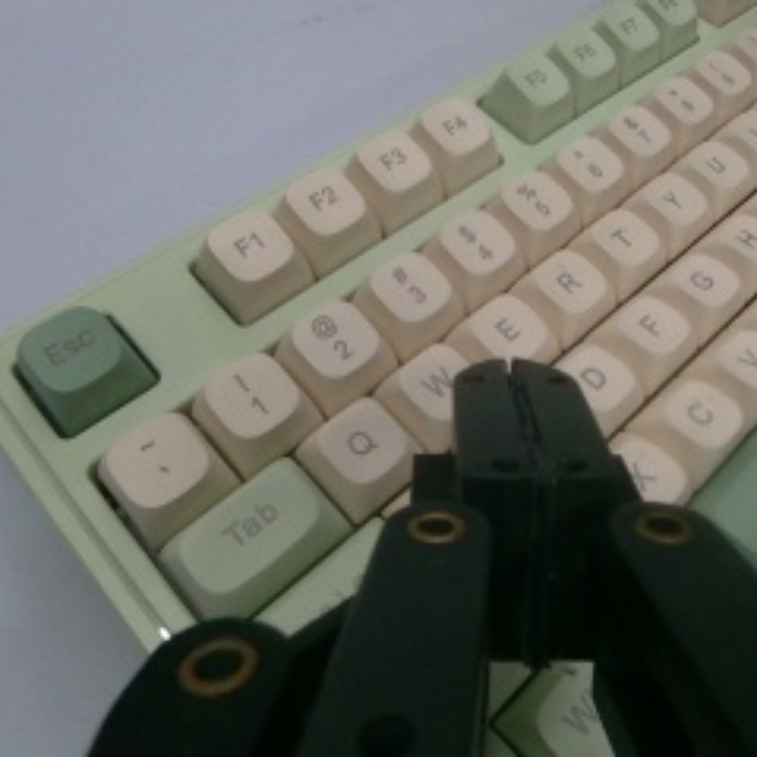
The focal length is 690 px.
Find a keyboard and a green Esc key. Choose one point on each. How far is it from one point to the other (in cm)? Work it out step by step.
Keyboard: pixel (742, 209), depth ~ 16.6 cm
Green Esc key: pixel (83, 370), depth ~ 11.9 cm
Difference in the image plane ~ 14.2 cm
Depth difference = 16.6 - 11.9 = 4.7 cm
Distance = sqrt(difference in the image plane**2 + depth difference**2) = sqrt(14.2**2 + 4.7**2) = 15.0 cm
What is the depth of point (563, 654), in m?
0.078
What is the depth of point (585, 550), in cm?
7.6
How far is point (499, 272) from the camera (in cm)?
14.4
